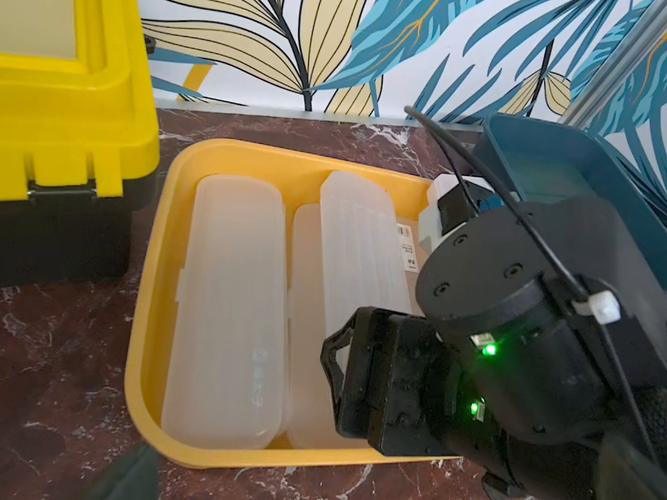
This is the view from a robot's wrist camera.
Q1. How far should you strafe to line up with the barcode sticker near [405, 228]?
A1. right 3.2 cm

Q2. Is the yellow tray near [291, 170] less than 60 cm from the gripper's fingertips?
A2. yes

Q3. What's the approach-axis offset to the barcode sticker near [405, 228] from the fingertips?
A3. 34.6 cm

